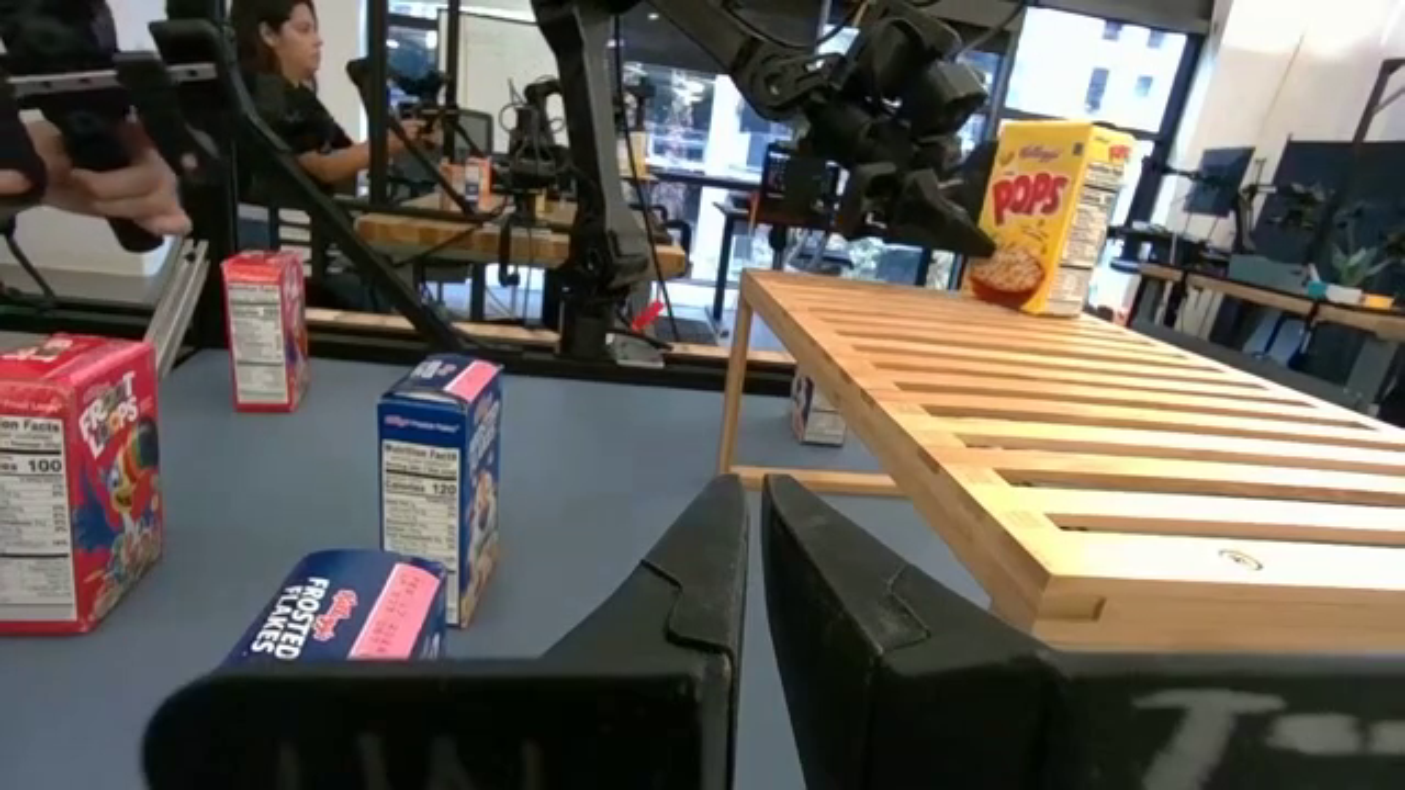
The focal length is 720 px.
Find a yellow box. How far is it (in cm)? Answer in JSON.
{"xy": [1061, 156], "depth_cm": 44.5}
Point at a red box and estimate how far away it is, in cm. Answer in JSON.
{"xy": [266, 321], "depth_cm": 55.1}
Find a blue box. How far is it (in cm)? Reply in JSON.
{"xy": [354, 611], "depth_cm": 17.8}
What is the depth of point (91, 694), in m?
0.292
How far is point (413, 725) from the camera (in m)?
0.034
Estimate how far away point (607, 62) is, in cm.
68.9
